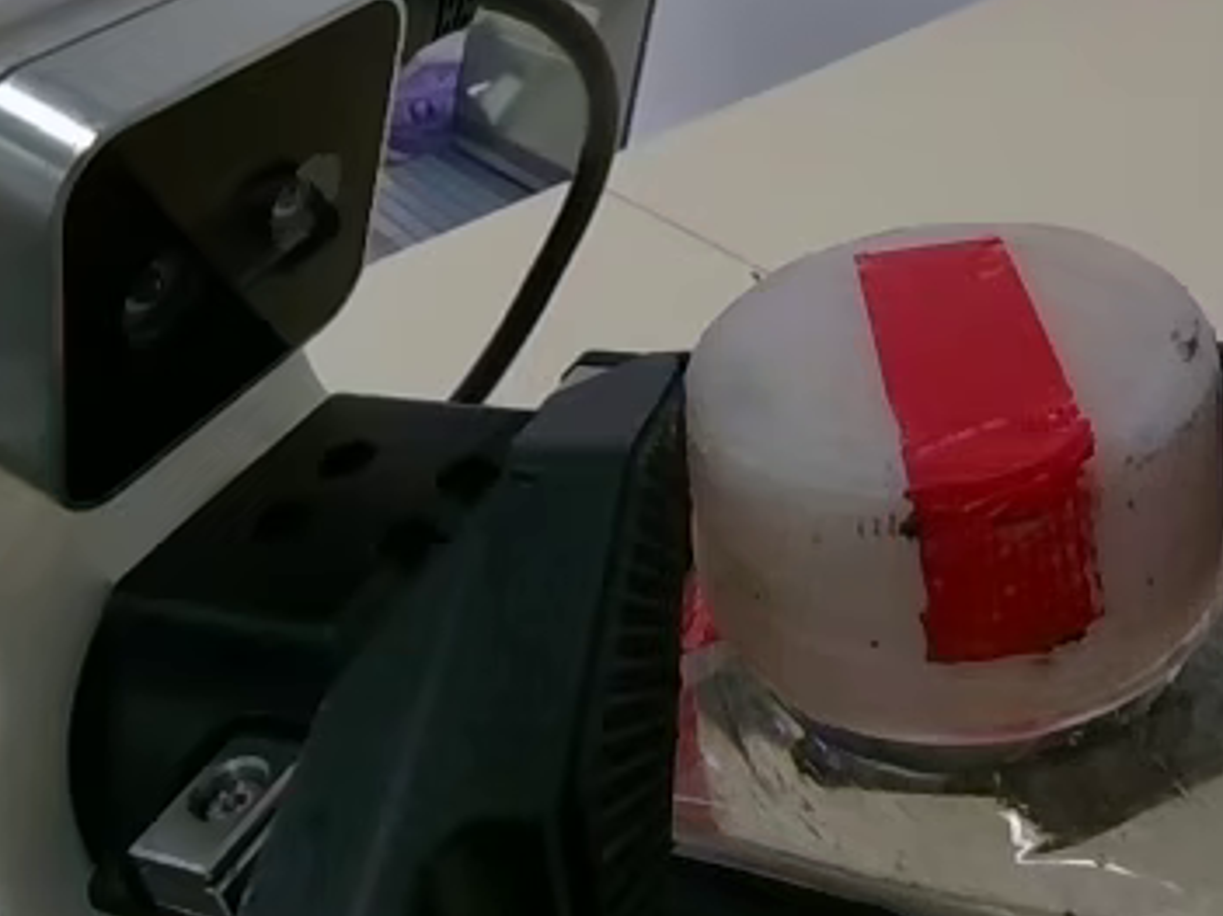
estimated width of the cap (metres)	0.036
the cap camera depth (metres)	0.085
